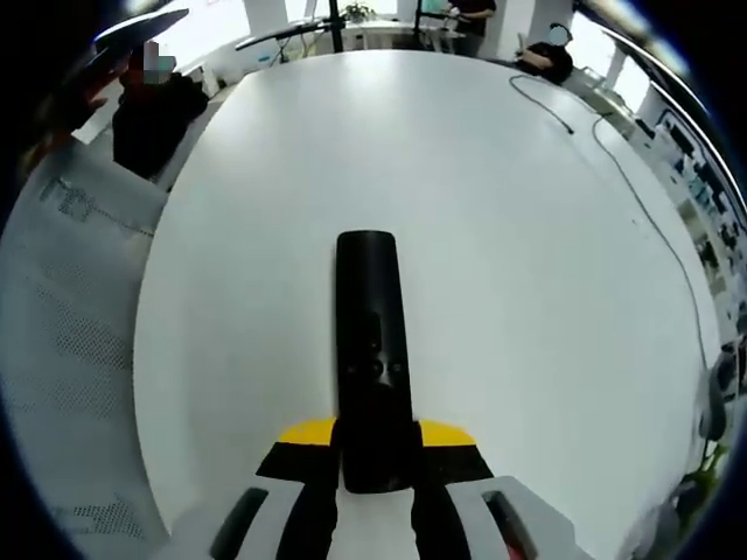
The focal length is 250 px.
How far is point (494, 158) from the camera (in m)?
0.203
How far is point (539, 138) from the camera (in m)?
0.231
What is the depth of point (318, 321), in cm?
14.6
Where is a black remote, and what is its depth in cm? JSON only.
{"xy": [377, 432], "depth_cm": 10.5}
